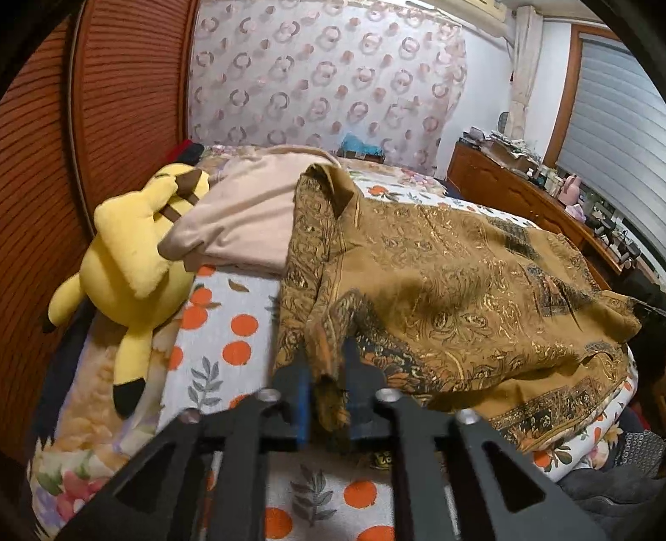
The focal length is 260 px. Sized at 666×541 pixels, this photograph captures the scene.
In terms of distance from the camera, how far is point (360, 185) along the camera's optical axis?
0.407 metres

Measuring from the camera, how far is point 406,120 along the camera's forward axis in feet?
6.119

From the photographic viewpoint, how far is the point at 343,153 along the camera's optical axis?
1911 mm

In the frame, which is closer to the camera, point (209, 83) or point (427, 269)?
point (427, 269)

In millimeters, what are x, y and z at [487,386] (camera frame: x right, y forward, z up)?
(105, 141, -78)

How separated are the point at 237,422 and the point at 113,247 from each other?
383 millimetres

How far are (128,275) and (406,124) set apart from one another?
87.26 inches

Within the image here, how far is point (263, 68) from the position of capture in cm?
147.5

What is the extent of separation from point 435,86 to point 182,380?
241.0cm

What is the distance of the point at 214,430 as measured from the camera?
60 mm

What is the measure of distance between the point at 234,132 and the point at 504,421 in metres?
2.244

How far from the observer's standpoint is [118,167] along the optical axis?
54.2cm

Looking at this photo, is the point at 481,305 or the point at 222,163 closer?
the point at 481,305

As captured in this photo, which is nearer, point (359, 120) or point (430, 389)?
point (430, 389)

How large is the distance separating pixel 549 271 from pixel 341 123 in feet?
6.469

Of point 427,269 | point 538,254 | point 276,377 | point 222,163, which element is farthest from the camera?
point 222,163

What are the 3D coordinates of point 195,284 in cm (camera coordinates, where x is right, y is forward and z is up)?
(-11.5, 19.6, -1.1)

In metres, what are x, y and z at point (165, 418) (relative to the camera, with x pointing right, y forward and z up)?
(-0.097, 0.109, -0.085)

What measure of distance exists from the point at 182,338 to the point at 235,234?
0.345 feet

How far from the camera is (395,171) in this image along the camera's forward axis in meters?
1.426

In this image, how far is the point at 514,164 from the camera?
1.424m

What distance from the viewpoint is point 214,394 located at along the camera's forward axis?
131mm

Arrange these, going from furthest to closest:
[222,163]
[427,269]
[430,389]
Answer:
[222,163], [427,269], [430,389]
